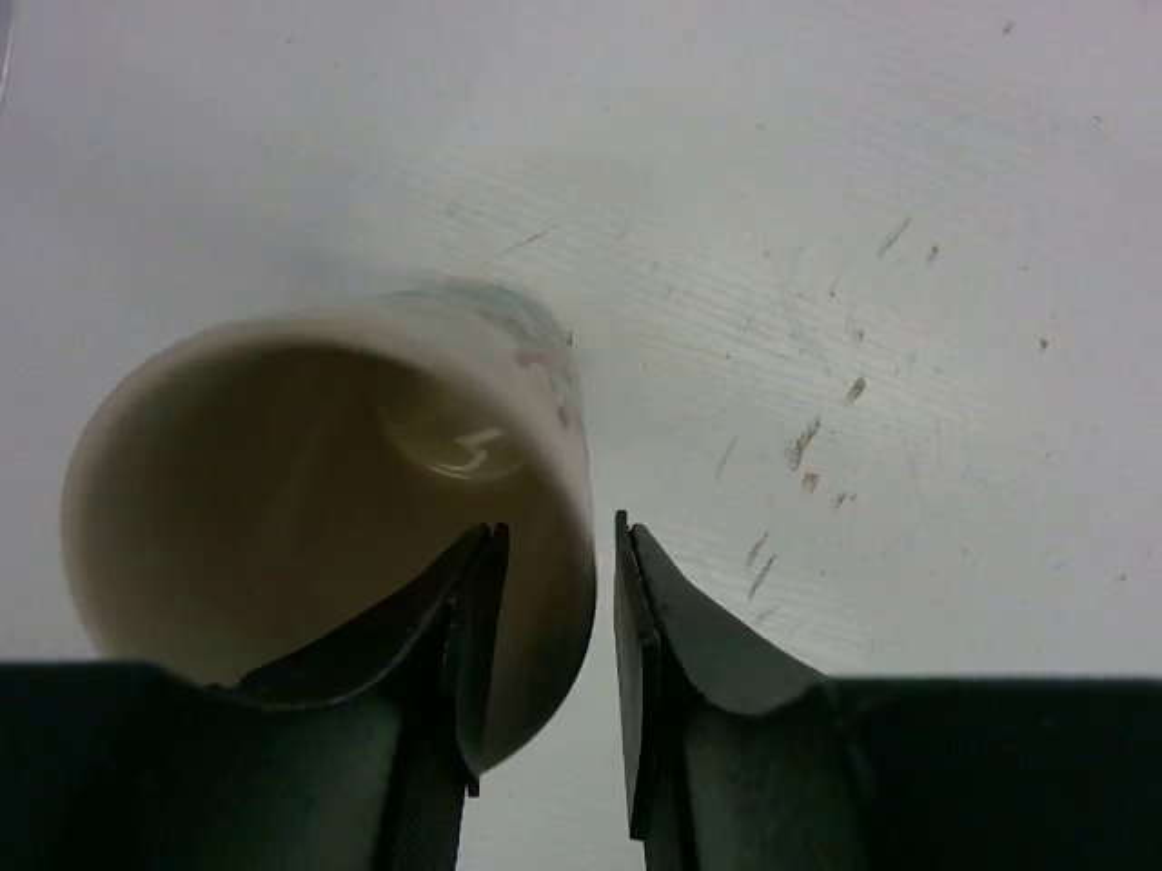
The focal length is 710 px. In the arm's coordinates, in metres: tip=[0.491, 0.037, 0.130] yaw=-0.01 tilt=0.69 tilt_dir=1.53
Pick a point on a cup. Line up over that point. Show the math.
Cup: pixel (280, 470)
Going straight down, the gripper lands at: (556, 460)
Gap right in the image ~ -0.066 m
Gap up in the image ~ 0.013 m
Image right, in the arm's axes = (cos(yaw), sin(yaw)) = (cos(-0.01), sin(-0.01)) = (1.000, -0.010)
Image up, in the arm's axes = (-sin(yaw), cos(yaw)) = (0.010, 1.000)
Move = gap right * image right + gap up * image up = -0.066 * (1.000, -0.010) + 0.013 * (0.010, 1.000) = (-0.066, 0.014) m
Target = tip + move = (0.491, 0.037) + (-0.066, 0.014) = (0.425, 0.051) m
Distance to move = sqrt((-0.066)**2 + 0.014**2) = 0.067 m
Lined up already (within 0.02 m)? 0.067 >= 0.02, so no
